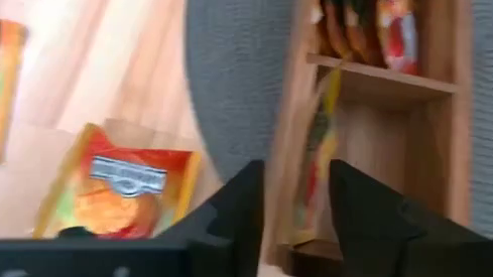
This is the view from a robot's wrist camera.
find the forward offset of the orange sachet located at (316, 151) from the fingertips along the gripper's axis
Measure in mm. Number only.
15
